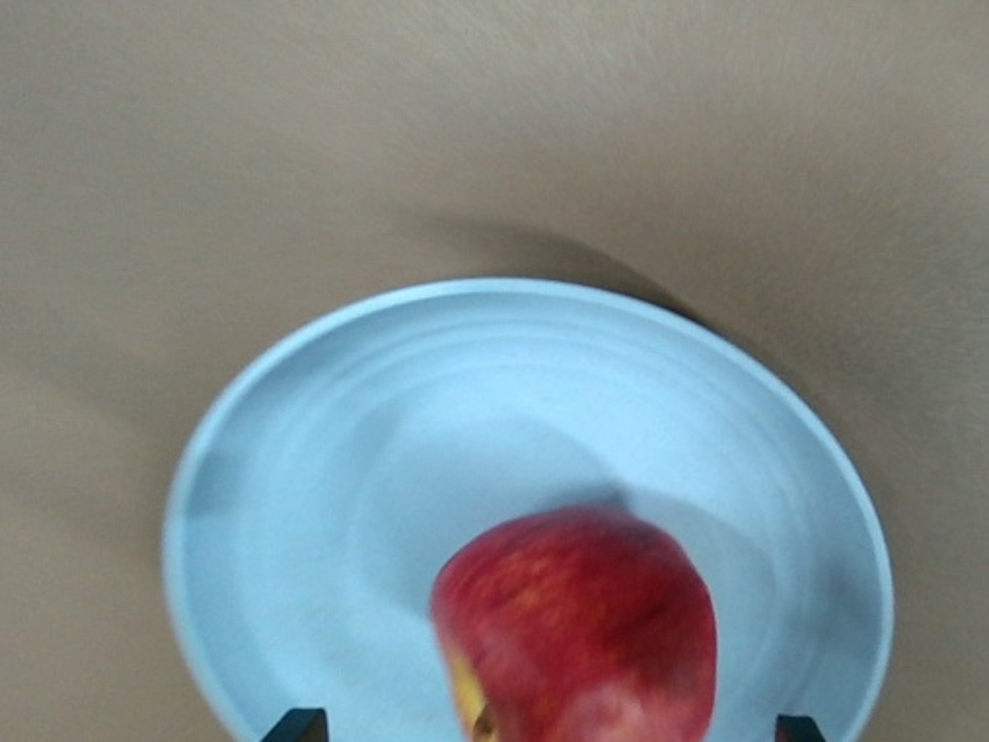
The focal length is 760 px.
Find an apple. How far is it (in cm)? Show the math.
Location: (575, 616)
Endpoints: (454, 695), (714, 627)
Span in the image = sqrt((714 - 454)^2 + (695 - 627)^2) = 269 px
Real span: about 6.2 cm
Distance = focal length * real span / span in the image = 760 * 6.2 / 269 = 17.5 cm
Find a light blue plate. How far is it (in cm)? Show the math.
Location: (427, 415)
Endpoints: (166, 580), (888, 580)
Span in the image = 888 - 166 = 722 px
Real span: about 19.5 cm
Distance = focal length * real span / span in the image = 760 * 19.5 / 722 = 20.5 cm
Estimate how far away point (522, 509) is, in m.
0.217
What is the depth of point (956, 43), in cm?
16.5
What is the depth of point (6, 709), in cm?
27.6
